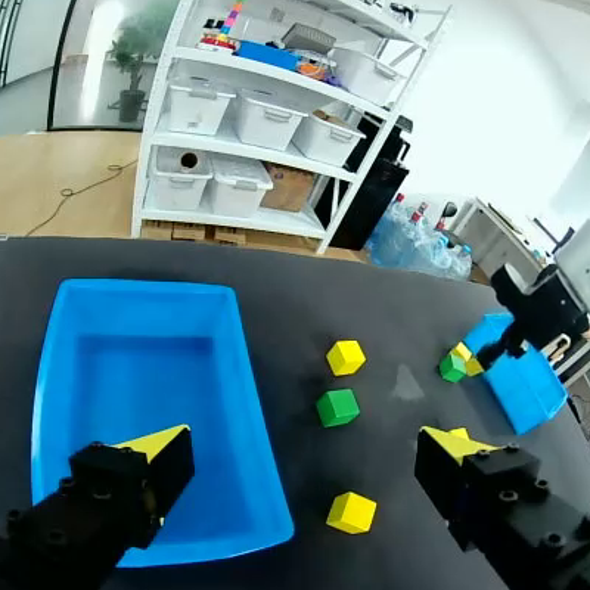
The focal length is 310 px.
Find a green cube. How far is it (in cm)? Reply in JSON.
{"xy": [337, 406], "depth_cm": 30.4}
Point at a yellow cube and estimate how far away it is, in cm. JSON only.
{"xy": [353, 511], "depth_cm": 23.1}
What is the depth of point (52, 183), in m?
1.370
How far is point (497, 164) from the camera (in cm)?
217.9
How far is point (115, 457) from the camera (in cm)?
6.6
